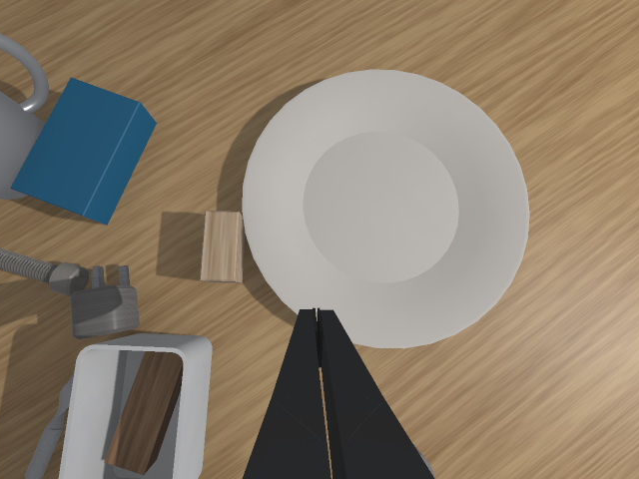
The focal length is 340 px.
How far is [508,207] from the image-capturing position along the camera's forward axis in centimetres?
29.6

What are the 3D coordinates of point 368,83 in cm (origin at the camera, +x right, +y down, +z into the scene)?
(4.2, -14.0, 30.4)

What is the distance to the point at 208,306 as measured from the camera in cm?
27.7

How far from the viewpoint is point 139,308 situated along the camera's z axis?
0.27 meters

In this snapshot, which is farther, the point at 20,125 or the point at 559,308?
the point at 559,308

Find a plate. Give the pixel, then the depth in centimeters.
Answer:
[386, 207], 30.0 centimeters

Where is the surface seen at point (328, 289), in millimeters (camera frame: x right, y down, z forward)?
(6, 42, 277)

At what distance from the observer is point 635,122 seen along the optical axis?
0.34 m

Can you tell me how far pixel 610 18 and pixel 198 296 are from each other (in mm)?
484

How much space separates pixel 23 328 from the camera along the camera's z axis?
0.859 ft

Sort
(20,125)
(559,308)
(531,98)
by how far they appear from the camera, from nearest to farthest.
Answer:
(20,125) → (559,308) → (531,98)

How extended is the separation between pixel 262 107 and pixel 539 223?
0.896 ft

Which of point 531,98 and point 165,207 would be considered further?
point 531,98

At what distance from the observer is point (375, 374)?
11.00 inches

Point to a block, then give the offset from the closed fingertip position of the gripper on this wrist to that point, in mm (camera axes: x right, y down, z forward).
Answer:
(223, 247), offset (-72, -31, 104)

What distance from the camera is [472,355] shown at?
11.37 inches

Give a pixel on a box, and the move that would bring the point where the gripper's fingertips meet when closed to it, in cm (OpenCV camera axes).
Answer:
(86,151), offset (-18.4, -10.7, 11.0)

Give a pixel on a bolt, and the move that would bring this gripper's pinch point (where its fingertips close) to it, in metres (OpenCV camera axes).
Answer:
(32,267), offset (-0.227, -0.014, 0.107)

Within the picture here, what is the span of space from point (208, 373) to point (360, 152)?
0.23 meters

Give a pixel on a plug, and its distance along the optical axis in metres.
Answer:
(104, 306), 0.232 metres

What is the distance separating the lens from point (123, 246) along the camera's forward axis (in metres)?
0.28

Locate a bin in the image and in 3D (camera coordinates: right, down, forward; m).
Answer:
(108, 399), at (-0.157, 0.118, 0.237)

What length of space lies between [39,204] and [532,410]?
453mm
